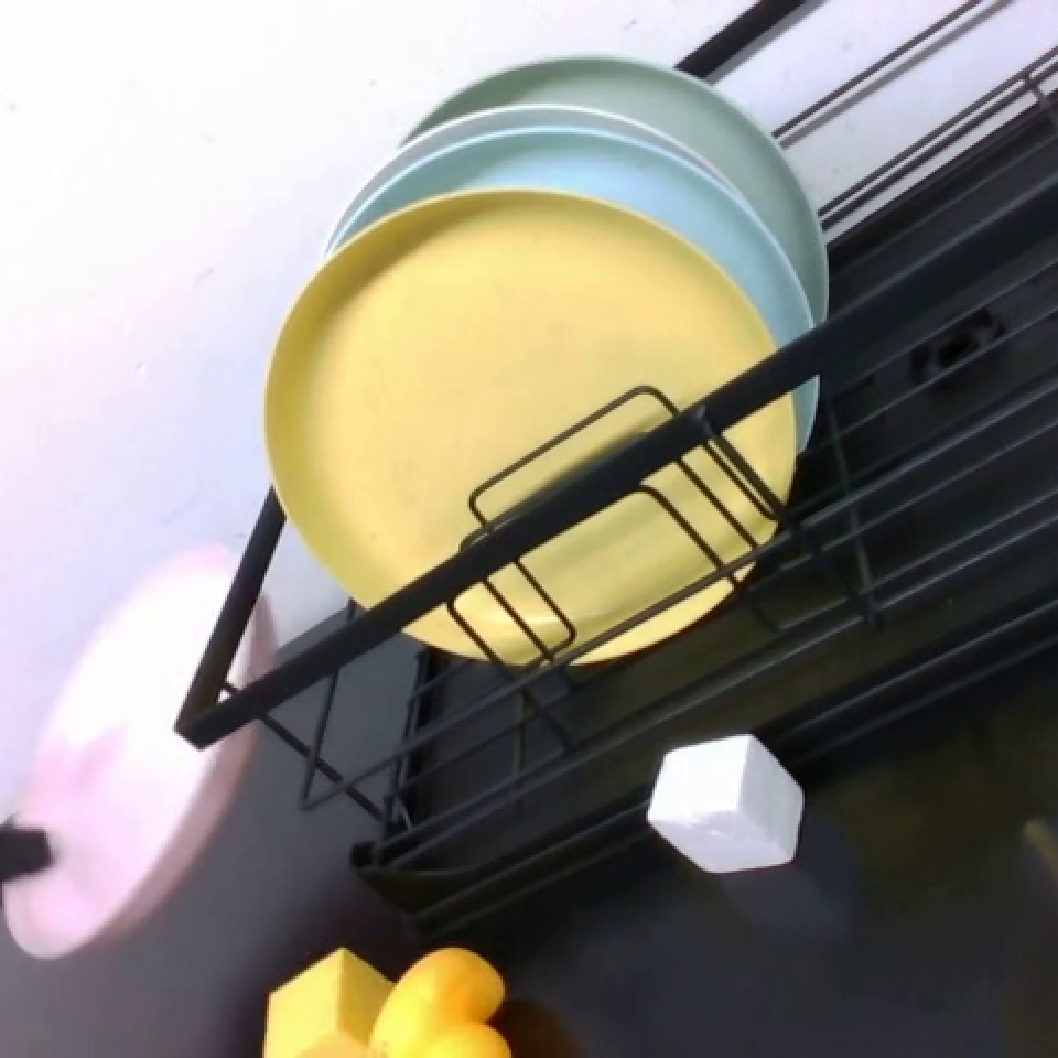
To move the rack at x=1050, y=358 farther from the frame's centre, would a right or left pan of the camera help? left
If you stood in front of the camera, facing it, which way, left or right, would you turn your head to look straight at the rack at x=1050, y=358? left
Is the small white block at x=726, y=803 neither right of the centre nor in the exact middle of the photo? no
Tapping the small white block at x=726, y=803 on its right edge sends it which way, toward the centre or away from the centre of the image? toward the centre
